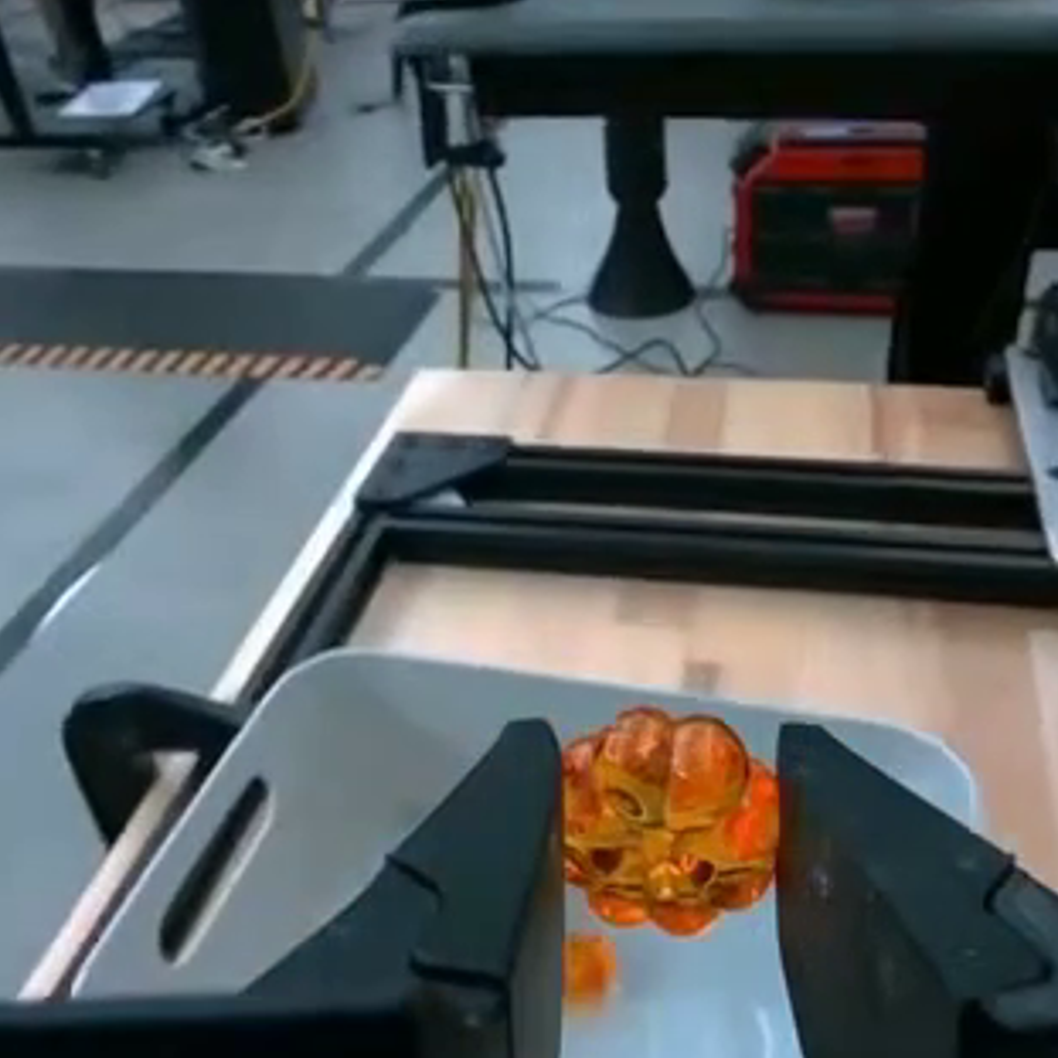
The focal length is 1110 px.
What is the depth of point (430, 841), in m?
0.08
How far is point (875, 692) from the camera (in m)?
0.41
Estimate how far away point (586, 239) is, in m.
2.85
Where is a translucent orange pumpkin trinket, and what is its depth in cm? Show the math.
Pixel: (671, 797)
Edges: (671, 719), (671, 930)
Size in pixels = 930 - 719 = 211 px
Actual size: about 2.1 cm
Distance = focal length * actual size / size in pixels = 1110 * 2.1 / 211 = 11.0 cm
